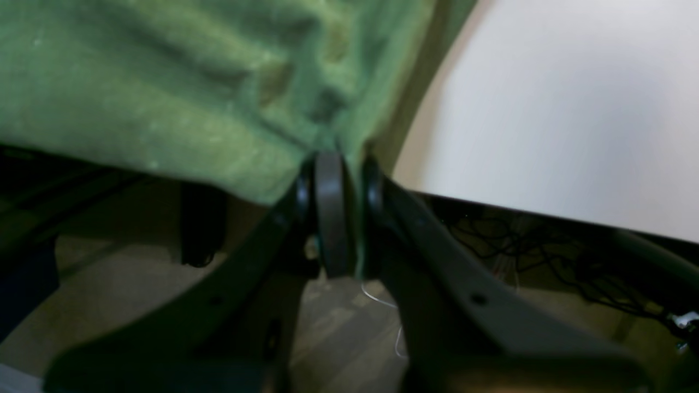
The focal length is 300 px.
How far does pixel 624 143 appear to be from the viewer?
0.16m

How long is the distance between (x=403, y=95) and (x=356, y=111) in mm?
21

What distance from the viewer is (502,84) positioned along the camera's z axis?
13.5cm

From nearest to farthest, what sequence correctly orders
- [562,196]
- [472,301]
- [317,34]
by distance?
[472,301] → [317,34] → [562,196]

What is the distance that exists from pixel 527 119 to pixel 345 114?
0.295 ft

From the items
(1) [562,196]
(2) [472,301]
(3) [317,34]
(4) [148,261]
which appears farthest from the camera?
(4) [148,261]

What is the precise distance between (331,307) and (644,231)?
981 mm

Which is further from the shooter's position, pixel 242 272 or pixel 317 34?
pixel 317 34

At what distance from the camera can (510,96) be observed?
138mm

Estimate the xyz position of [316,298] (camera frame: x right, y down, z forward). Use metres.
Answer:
(-0.118, 0.351, 1.035)

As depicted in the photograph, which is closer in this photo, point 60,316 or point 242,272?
point 242,272

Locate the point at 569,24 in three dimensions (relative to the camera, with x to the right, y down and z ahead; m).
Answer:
(0.097, -0.076, 0.131)

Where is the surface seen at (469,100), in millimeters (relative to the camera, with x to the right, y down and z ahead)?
(54, -44, 135)

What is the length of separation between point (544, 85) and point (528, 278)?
1.02 meters

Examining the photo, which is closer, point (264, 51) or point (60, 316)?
point (264, 51)

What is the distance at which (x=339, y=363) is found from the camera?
3.742 ft

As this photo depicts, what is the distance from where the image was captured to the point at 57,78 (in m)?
0.11

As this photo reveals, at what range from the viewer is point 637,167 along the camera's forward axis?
164 millimetres

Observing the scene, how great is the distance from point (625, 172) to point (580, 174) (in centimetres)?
2.9

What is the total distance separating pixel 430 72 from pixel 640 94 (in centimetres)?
11.6

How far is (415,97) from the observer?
127mm

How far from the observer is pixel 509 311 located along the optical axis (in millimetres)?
53

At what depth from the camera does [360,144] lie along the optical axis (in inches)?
4.49
